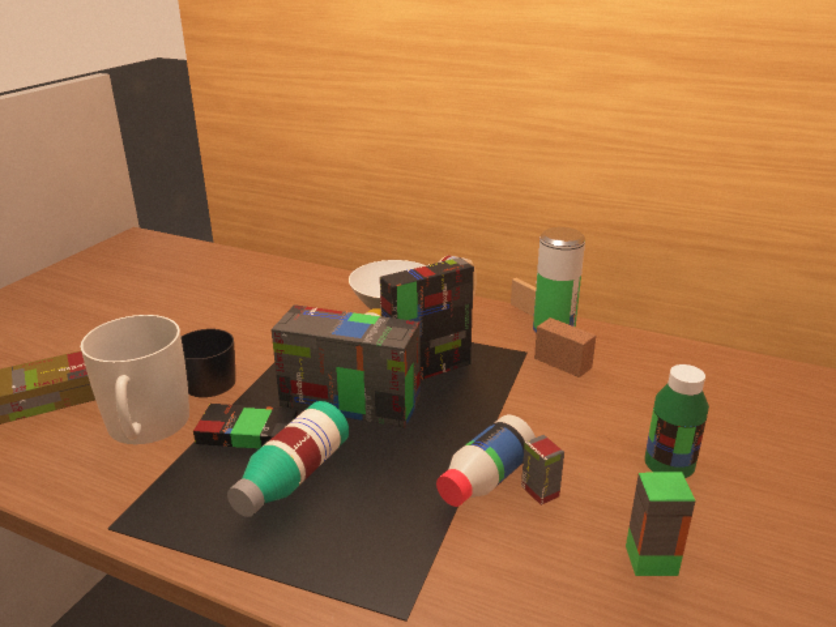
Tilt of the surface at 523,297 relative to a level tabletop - 90 degrees
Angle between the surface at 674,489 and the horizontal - 0 degrees
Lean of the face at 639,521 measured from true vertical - 1 degree
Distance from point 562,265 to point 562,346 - 3.8 inches
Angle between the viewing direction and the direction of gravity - 62 degrees
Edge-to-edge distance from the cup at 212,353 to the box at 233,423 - 1.5 inches
